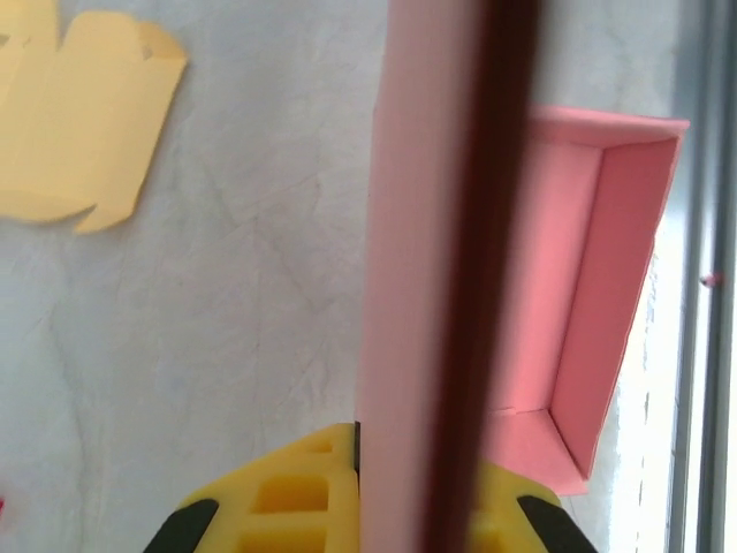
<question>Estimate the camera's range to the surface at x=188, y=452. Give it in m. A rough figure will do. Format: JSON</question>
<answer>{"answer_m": 0.32}</answer>
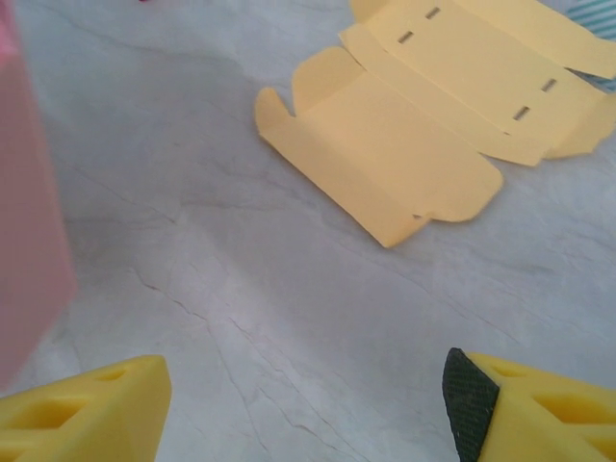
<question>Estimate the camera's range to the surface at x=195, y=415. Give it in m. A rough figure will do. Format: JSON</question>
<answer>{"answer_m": 0.23}</answer>
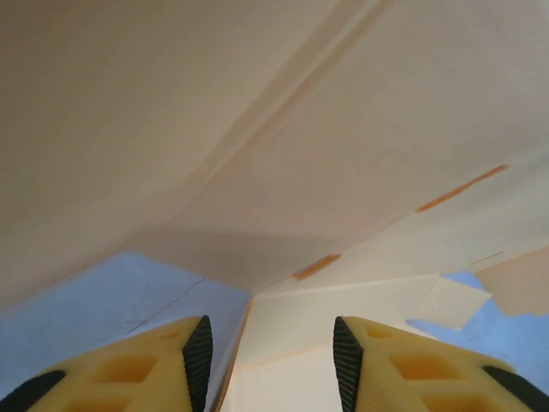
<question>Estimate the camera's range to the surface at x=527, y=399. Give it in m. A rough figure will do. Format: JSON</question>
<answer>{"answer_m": 0.05}</answer>
